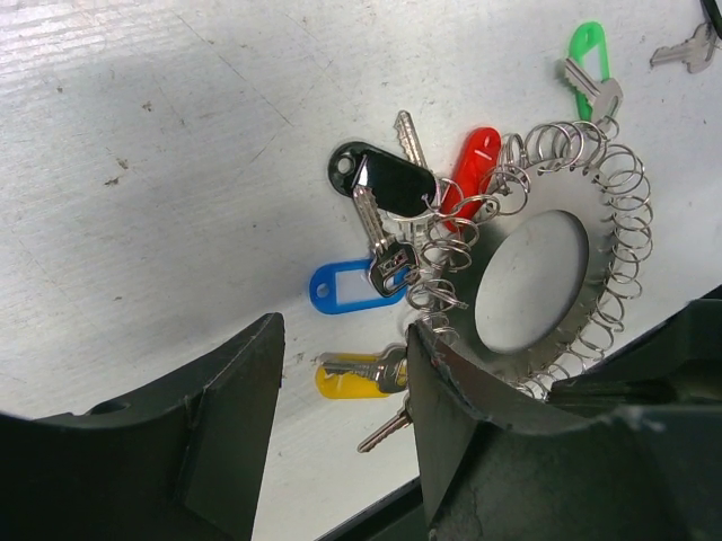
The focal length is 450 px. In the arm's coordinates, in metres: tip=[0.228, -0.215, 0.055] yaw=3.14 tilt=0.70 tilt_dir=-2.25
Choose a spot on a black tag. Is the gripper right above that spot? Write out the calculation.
Black tag: pixel (402, 186)
Going straight down, the gripper lands at: (301, 285)
Gap right in the picture: about 0.043 m
Gap up in the picture: about 0.039 m
Picture right, in the arm's axes = (cos(yaw), sin(yaw)) = (cos(3.14), sin(3.14)) = (-1.000, 0.002)
Picture up, in the arm's axes = (-sin(yaw), cos(yaw)) = (-0.002, -1.000)
Move = gap right * picture right + gap up * picture up = 0.043 * (-1.000, 0.002) + 0.039 * (-0.002, -1.000) = (-0.043, -0.039) m
New position = tip + move = (0.228, -0.215) + (-0.043, -0.039) = (0.185, -0.254) m
Length of the move = sqrt((-0.043)^2 + (-0.039)^2) = 0.058 m
Lined up (within 0.02 m)? 0.058 >= 0.02, so no
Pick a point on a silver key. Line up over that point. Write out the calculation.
Silver key: pixel (695, 51)
Going straight down, the gripper lands at: (301, 285)
Gap right in the picture: about 0.232 m
Gap up in the picture: about 0.100 m
Picture right, in the arm's axes = (cos(yaw), sin(yaw)) = (cos(3.14), sin(3.14)) = (-1.000, 0.002)
Picture up, in the arm's axes = (-sin(yaw), cos(yaw)) = (-0.002, -1.000)
Move = gap right * picture right + gap up * picture up = 0.232 * (-1.000, 0.002) + 0.100 * (-0.002, -1.000) = (-0.232, -0.100) m
New position = tip + move = (0.228, -0.215) + (-0.232, -0.100) = (-0.004, -0.315) m
Length of the move = sqrt((-0.232)^2 + (-0.100)^2) = 0.253 m
Lined up to begin with (within 0.02 m)? 0.253 >= 0.02, so no
